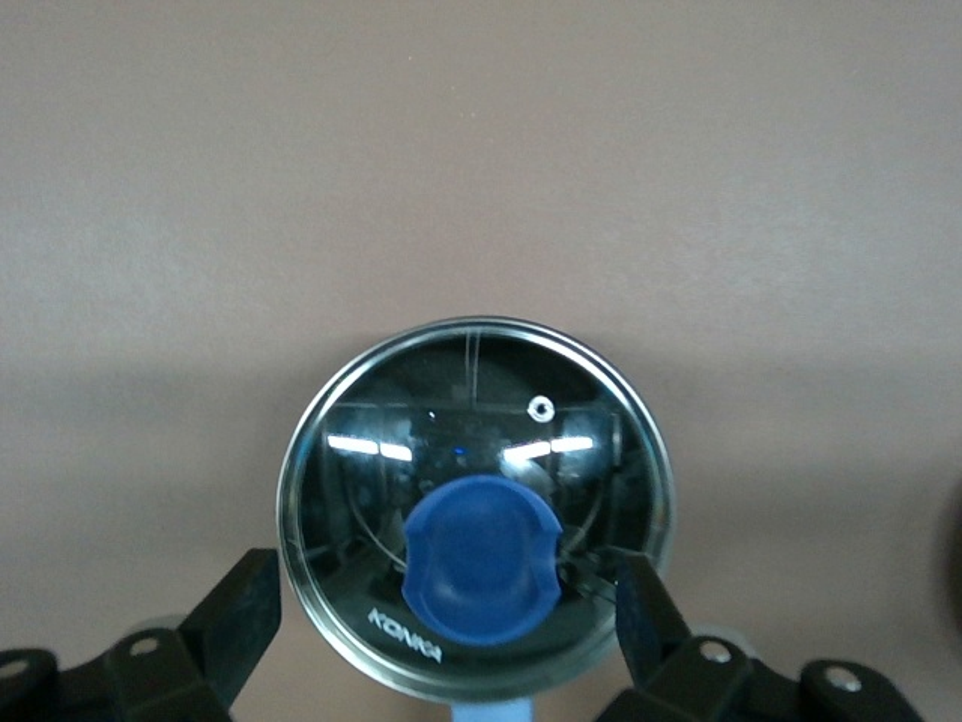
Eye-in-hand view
The width of the blue knob at (483, 534) is 51 millimetres.
The blue knob at (483, 534) lies at roughly 205 millimetres from the camera.
